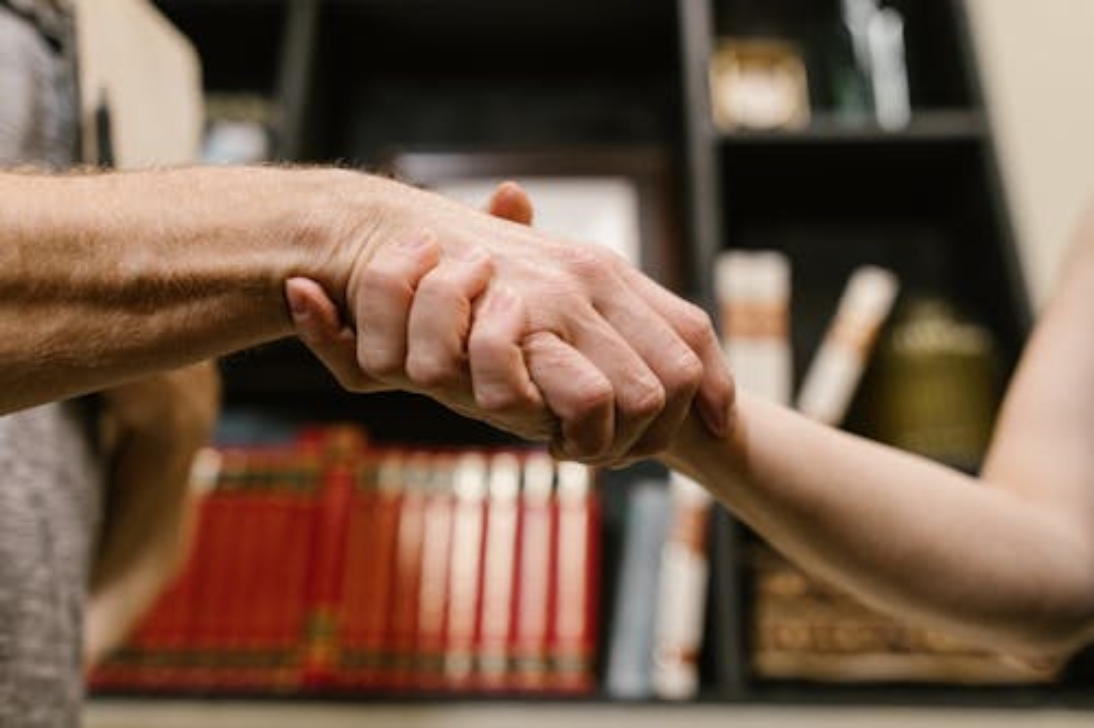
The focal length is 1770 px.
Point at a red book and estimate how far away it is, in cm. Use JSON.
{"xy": [534, 576], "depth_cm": 173.5}
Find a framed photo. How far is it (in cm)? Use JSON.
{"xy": [569, 195], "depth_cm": 206.0}
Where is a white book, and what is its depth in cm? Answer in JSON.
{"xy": [681, 591], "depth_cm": 174.2}
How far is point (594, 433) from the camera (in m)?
1.130
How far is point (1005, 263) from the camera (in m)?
1.907
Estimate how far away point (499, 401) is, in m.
1.115
